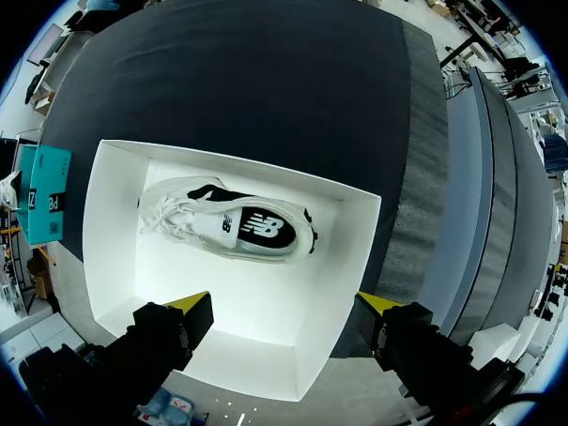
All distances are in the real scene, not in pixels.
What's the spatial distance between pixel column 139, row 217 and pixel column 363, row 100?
49.5 cm
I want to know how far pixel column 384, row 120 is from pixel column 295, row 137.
18.2 cm
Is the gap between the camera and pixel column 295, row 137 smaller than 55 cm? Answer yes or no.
yes
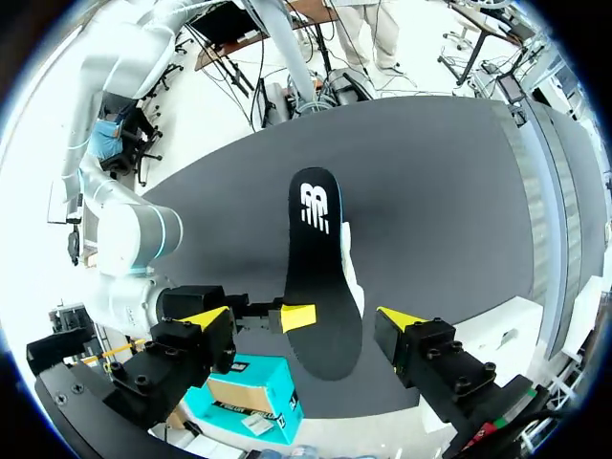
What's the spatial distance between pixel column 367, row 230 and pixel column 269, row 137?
38.8 cm
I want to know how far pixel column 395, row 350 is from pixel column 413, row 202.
46.7 cm
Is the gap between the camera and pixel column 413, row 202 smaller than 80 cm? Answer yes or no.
yes
